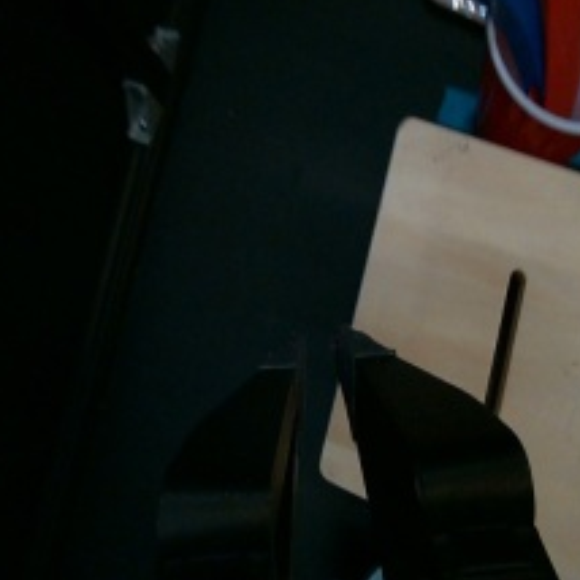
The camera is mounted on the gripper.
What's the depth to the point at <128, 380>?
1) 389 millimeters
2) 251 millimeters
-> 1)
depth of the point at <443, 546>
1) 69 millimeters
2) 159 millimeters
3) 105 millimeters
-> 1)
Work out how far the point at <372, 326> is from the camera's viewpoint.
1) 436 millimeters
2) 236 millimeters
-> 2)
I want to know how far the point at <101, 307> is from the camera.
1) 397 millimeters
2) 1506 millimeters
3) 773 millimeters
4) 204 millimeters
-> 1)
depth from camera for the point at <242, 277>
1) 377 millimeters
2) 597 millimeters
3) 944 millimeters
4) 239 millimeters
-> 1)
Determine whether the point at <367, 142> is located at a distance greater than 300 millimeters from the camera.
1) Yes
2) No
-> 1)
